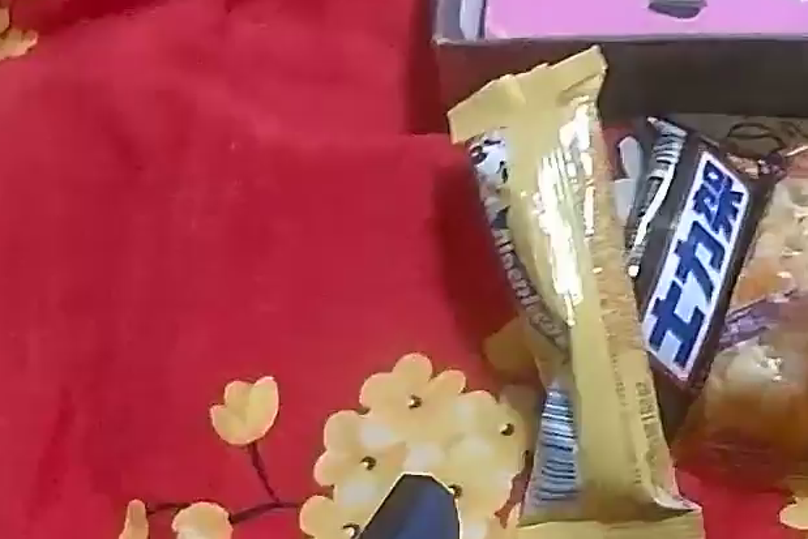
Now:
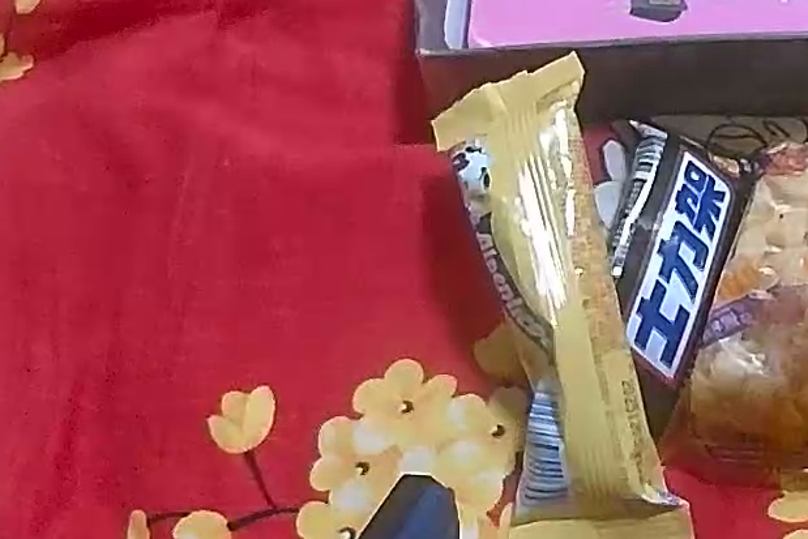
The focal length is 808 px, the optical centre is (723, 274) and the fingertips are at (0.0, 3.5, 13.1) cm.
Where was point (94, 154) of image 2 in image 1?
[98, 133]
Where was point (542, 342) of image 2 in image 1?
[557, 340]
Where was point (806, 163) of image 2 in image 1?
out of view
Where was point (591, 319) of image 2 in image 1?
[608, 318]
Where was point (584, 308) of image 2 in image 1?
[601, 307]
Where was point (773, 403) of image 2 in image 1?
[789, 409]
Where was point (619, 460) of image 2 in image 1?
[632, 461]
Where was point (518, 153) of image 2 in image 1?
[538, 147]
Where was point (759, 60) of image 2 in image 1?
[778, 61]
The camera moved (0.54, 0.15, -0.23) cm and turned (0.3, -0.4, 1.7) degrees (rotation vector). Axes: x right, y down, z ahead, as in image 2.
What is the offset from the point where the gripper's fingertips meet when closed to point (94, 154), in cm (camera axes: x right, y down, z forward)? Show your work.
Same point in image 1: (98, 133)
Lens distortion: too large to triangulate
Estimated depth: about 20.6 cm
Right of the camera: about -20.9 cm
Down from the camera: about -4.0 cm
Offset = (right, down, depth) - fingertips = (-20.9, -4.0, 20.6) - (0.0, 3.5, 13.1) = (-20.9, -7.5, 7.5) cm
If I closed now, would that point be between the fingertips? no
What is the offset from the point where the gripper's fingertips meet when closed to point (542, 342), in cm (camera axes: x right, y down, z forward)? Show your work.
Same point in image 1: (557, 340)
Lens distortion: small
Without the rotation = (557, 340) rotated by (-0.3, 0.4, -1.7) degrees = (565, 349)
Disparity in x = 565 - 542 = 23 px
Pixels from centre = 565 - 723 = -158 px
Depth = (focal length * move right - pixels from centre * move ahead) / disparity = (808 * 0.54 - (-158) * (-0.23)) / 23 = (436.32 - 36.34) / 23 = 399.98 / 23 = 17.4 cm
Right of the camera = (x - centre x) * depth / focal length = (542 - 723) * 17.4 / 808 = -3.9 cm
Down from the camera = (y - centre y) * depth / focal length = (342 - 274) * 17.4 / 808 = 1.5 cm
Offset = (right, down, depth) - fingertips = (-3.9, 1.5, 17.4) - (0.0, 3.5, 13.1) = (-3.9, -2.0, 4.3) cm
If I closed now, would that point be between the fingertips? no
